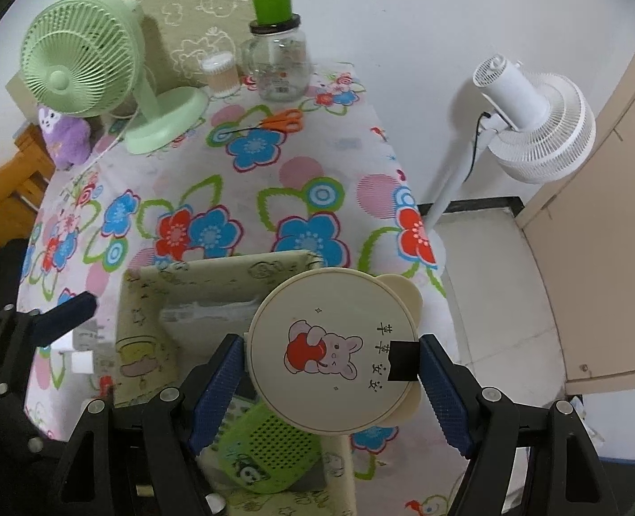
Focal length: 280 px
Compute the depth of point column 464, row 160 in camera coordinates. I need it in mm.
~564 mm
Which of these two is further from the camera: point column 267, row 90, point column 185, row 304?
point column 267, row 90
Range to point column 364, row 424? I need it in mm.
~100 mm
